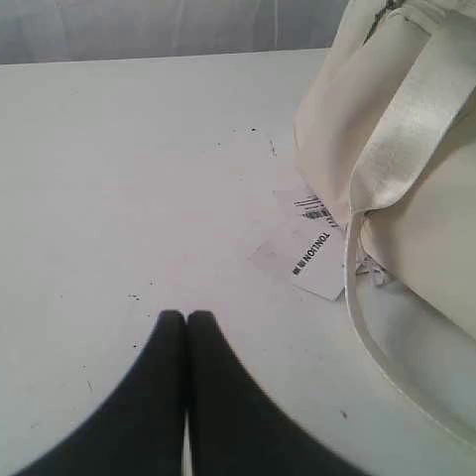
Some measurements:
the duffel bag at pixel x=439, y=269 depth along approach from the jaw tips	142 mm
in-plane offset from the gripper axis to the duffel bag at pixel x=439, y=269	141 mm to the right, 50 mm down
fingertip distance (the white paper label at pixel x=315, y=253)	241 mm
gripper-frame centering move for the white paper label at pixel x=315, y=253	93 mm to the right, 72 mm down
